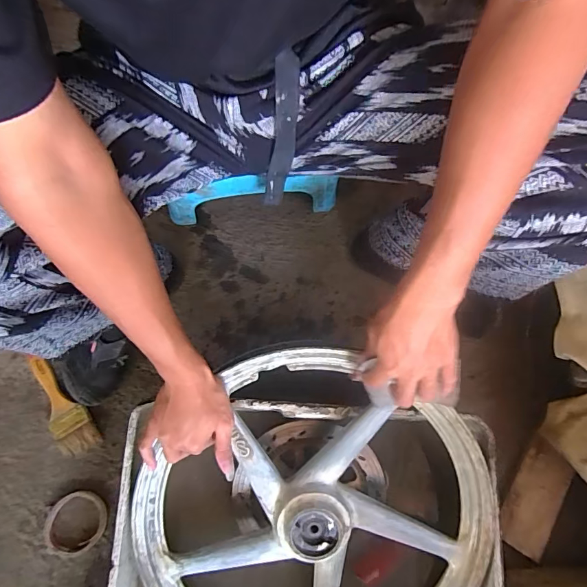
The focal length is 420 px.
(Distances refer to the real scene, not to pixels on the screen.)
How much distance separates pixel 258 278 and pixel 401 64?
40.2 cm

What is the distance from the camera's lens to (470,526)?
53.3 cm

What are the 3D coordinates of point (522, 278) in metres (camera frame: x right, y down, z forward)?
(0.274, -0.017, 0.509)

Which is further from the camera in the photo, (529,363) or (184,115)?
(529,363)

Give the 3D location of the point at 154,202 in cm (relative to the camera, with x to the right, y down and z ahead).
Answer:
(-15.0, -9.7, 44.3)

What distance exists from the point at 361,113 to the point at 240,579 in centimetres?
59.5

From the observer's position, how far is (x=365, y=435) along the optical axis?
0.52 metres

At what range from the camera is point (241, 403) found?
54.4 cm

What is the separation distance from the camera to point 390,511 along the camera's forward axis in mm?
536

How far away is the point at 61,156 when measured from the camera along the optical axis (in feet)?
0.90

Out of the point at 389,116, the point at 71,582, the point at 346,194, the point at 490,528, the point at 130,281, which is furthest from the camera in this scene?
the point at 346,194

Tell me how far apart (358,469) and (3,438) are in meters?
0.54

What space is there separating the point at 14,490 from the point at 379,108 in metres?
0.71

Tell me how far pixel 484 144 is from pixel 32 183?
0.31m

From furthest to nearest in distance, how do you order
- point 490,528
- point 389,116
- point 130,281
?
point 490,528, point 389,116, point 130,281

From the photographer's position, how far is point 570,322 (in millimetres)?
579

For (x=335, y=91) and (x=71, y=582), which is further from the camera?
(x=71, y=582)

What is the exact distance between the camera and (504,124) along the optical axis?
294 millimetres

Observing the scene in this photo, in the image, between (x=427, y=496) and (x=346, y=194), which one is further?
(x=346, y=194)

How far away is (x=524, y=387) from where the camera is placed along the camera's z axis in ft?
2.21

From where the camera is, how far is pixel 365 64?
1.414 ft

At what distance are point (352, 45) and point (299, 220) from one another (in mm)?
341

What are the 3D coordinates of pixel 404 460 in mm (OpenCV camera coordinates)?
(177, 269, 665)
